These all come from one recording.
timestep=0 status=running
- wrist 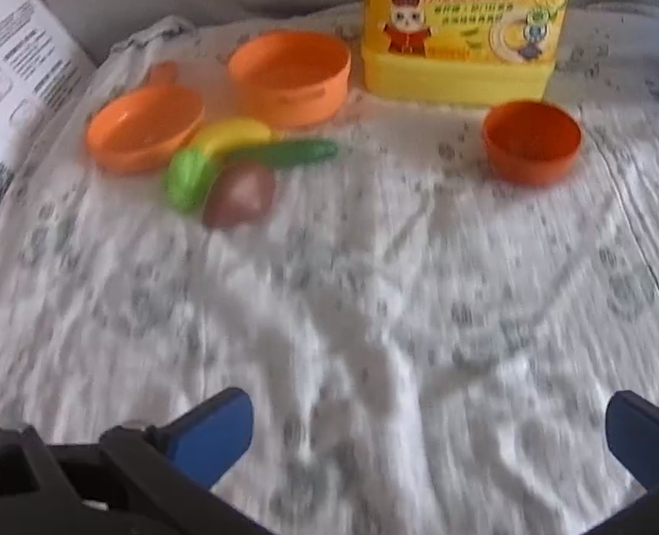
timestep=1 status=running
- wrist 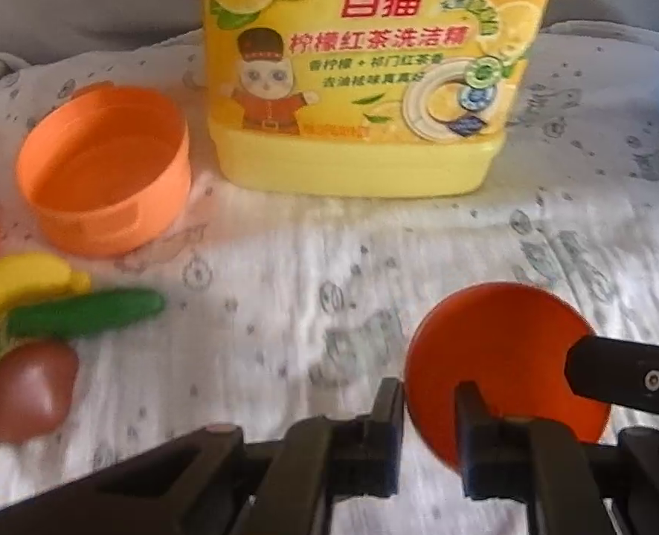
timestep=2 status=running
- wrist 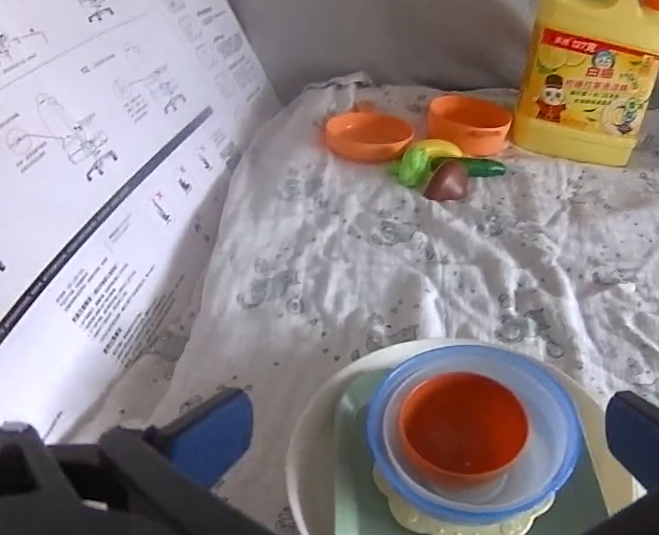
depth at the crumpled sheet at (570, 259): 44.0 cm
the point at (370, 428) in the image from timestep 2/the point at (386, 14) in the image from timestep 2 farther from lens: The point at (386, 14) in the image from timestep 2
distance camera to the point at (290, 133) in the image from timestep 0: 38.3 cm
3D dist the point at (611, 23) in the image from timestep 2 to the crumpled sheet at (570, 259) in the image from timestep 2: 26.5 cm
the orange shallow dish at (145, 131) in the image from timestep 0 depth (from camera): 39.9 cm
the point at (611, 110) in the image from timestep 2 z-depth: 53.5 cm
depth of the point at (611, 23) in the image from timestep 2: 47.8 cm
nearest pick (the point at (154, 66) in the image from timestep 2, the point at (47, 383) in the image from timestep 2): The point at (47, 383) in the image from timestep 2
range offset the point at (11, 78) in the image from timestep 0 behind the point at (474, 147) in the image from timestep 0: 8.2 cm
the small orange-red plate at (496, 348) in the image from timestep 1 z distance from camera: 16.0 cm
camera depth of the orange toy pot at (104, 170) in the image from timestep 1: 27.6 cm
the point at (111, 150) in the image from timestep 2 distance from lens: 44.0 cm
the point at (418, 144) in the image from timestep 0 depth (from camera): 37.5 cm
